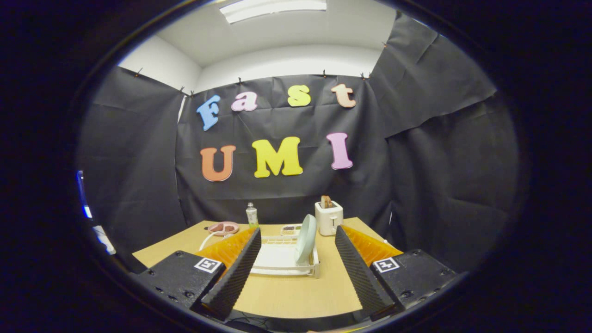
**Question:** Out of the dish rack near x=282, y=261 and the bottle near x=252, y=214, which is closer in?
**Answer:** the dish rack

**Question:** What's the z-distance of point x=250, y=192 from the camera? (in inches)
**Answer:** 40.3 inches

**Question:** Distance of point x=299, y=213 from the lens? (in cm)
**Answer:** 104.0 centimeters

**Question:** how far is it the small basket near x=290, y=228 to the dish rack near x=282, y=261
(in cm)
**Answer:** 36.0 centimeters

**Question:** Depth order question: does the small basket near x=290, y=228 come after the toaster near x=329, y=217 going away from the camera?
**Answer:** yes

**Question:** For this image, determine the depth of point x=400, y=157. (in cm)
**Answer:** 90.9 centimeters

